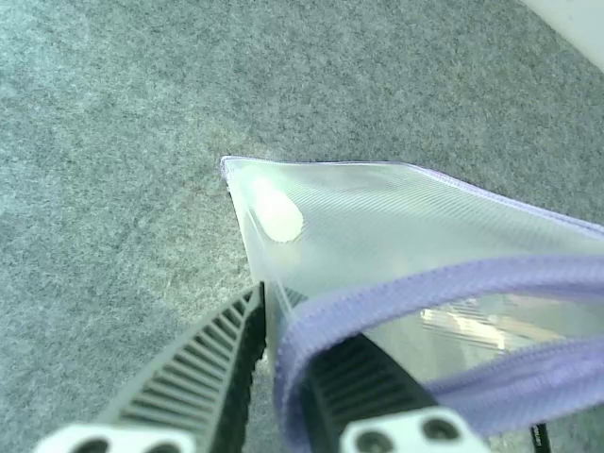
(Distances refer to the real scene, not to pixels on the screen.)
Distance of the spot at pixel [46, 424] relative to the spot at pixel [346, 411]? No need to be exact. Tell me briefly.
approx 23 centimeters
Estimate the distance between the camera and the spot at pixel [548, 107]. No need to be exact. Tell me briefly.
37 centimeters or so.
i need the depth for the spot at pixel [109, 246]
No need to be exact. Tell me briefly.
26 centimeters or so.
